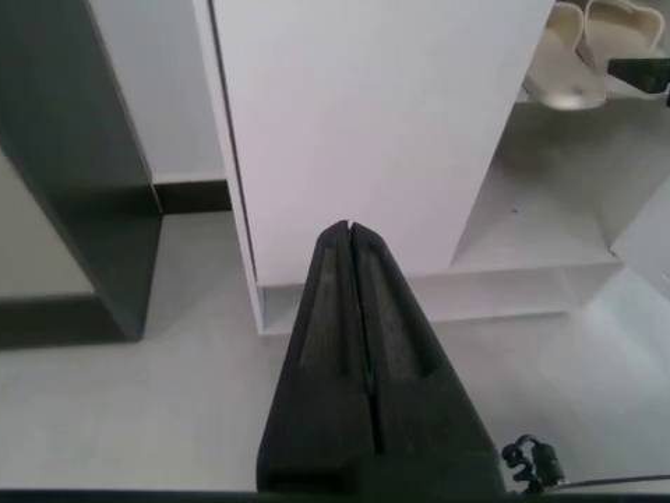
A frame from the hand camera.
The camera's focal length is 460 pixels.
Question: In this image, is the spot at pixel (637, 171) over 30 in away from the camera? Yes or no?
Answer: No.

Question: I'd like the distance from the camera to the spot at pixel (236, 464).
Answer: 20.3 in.

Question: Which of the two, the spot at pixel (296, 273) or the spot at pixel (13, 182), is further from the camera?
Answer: The spot at pixel (296, 273).

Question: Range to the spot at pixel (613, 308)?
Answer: 26.7 in.

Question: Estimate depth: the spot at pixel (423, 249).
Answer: 20.1 in.

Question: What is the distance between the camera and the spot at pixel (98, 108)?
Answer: 20.0 in.

